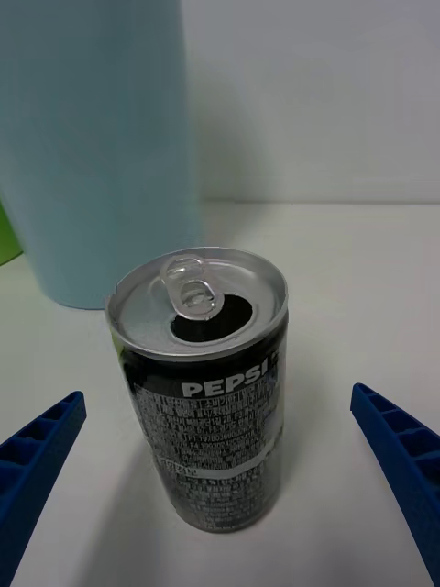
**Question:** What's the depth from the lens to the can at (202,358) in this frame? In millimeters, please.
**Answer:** It's about 89 millimeters away.

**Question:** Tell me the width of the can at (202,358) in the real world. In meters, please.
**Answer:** About 0.048 meters, judging by the image.

